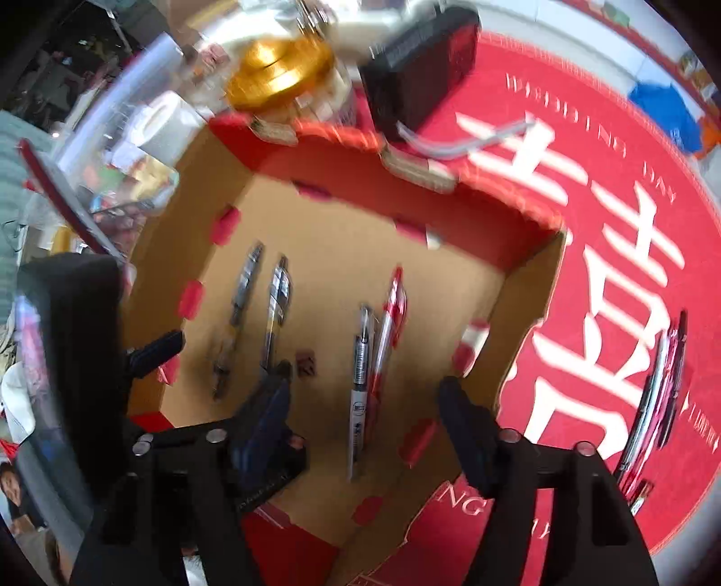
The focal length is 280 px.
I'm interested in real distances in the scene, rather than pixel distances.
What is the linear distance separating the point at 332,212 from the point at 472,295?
0.403 feet

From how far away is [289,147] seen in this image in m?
0.145

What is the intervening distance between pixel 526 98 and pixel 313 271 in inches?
10.87

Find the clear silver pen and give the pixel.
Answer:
(361,379)

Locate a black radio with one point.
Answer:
[418,62]

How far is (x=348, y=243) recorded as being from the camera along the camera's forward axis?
0.667 ft

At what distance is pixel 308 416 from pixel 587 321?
8.97 inches

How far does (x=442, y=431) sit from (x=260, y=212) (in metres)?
0.224

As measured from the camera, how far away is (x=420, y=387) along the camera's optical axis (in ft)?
0.603

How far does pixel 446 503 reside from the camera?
0.171 meters

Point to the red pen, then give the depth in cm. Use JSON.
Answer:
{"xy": [391, 311], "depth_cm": 18.5}

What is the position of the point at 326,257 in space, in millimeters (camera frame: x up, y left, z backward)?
(38, 28, -206)

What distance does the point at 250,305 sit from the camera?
0.707 feet

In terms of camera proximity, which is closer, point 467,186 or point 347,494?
point 467,186

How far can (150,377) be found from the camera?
0.680ft

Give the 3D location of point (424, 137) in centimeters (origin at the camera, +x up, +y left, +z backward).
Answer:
(14.5, -5.2, -20.2)

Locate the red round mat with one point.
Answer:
(608, 224)

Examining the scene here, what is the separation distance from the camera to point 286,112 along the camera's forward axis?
150mm

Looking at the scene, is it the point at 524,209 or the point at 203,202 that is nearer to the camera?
the point at 524,209

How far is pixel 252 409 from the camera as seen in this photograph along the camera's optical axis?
8.7 centimetres

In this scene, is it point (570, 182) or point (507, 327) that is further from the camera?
point (570, 182)
